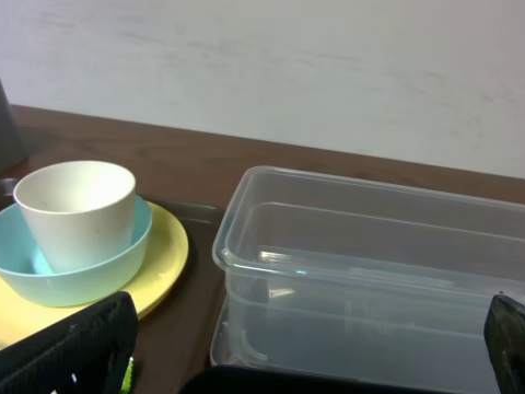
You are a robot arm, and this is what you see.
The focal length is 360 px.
[request] Is 100 millimeters more than the distance from the fingertips to the pale blue bowl at (113, 263)?
[reply] No
